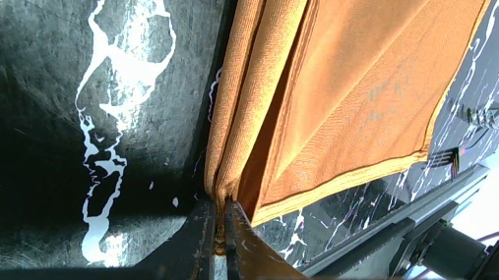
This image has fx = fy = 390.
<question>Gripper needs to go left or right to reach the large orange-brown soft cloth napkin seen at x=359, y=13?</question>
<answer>right</answer>
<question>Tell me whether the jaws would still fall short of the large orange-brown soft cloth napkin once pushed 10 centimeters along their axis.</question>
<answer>nope</answer>
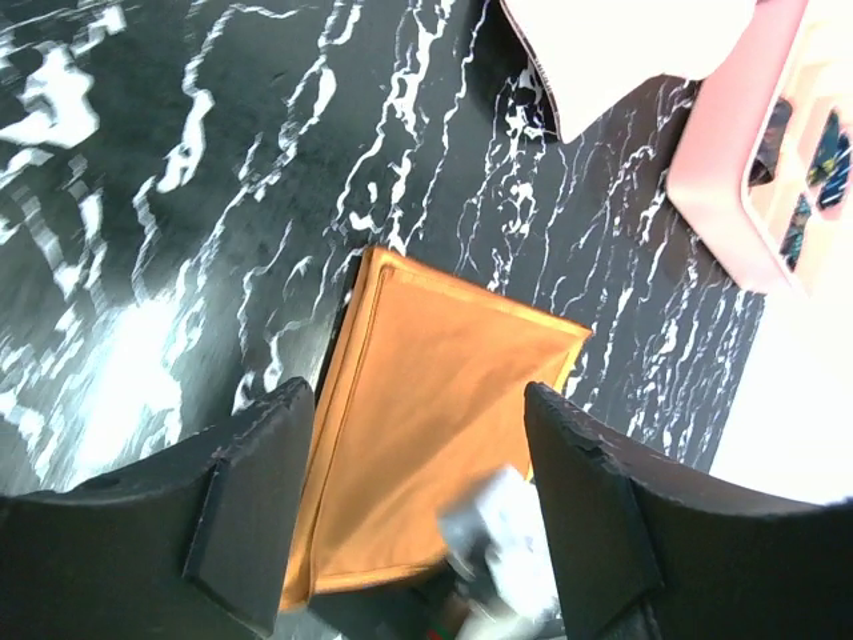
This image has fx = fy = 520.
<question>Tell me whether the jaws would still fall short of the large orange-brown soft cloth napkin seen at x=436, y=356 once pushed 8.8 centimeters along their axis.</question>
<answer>yep</answer>
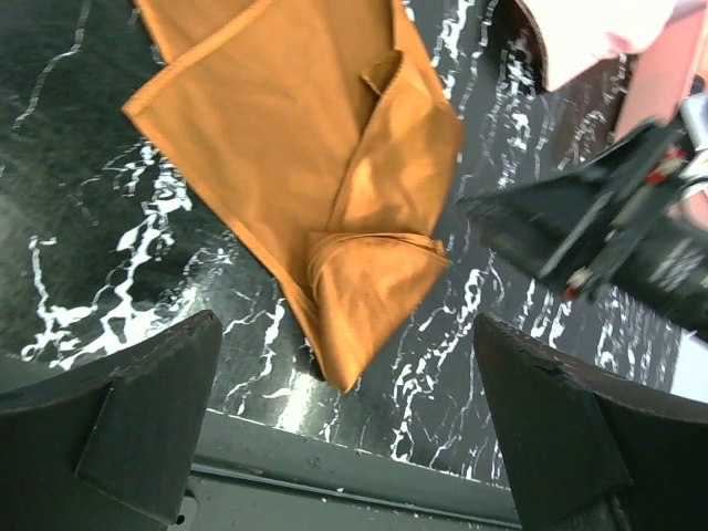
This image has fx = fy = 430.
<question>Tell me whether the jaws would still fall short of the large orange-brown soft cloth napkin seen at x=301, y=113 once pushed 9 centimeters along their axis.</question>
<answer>yep</answer>
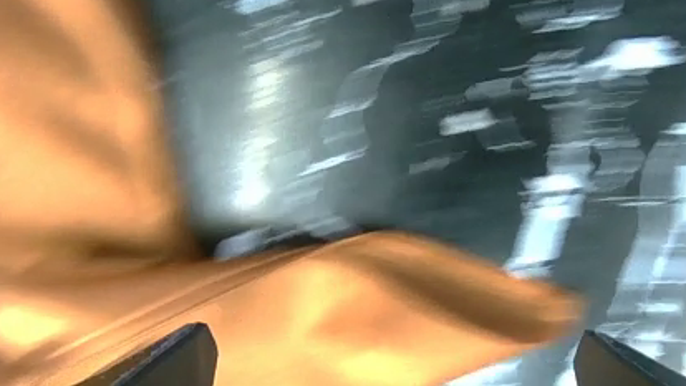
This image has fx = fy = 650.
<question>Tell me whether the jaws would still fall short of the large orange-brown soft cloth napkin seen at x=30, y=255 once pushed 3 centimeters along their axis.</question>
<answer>yep</answer>
